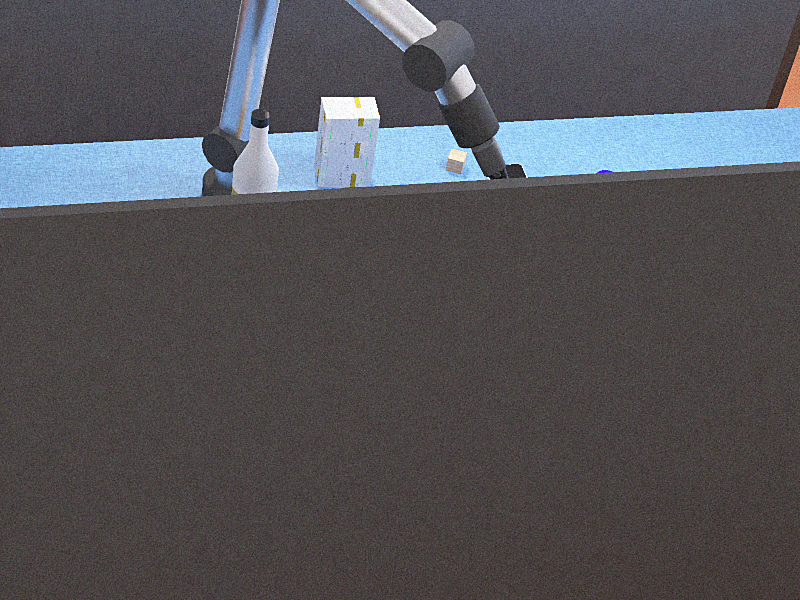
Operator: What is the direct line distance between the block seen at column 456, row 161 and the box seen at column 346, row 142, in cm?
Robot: Looks like 24 cm.
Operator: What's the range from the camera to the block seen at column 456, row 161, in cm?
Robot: 313 cm from the camera.
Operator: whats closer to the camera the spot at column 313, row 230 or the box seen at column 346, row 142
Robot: Going with the spot at column 313, row 230.
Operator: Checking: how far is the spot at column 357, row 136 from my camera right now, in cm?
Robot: About 300 cm from the camera.
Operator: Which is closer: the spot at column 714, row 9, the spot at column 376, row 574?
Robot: The spot at column 376, row 574 is the nearer one.
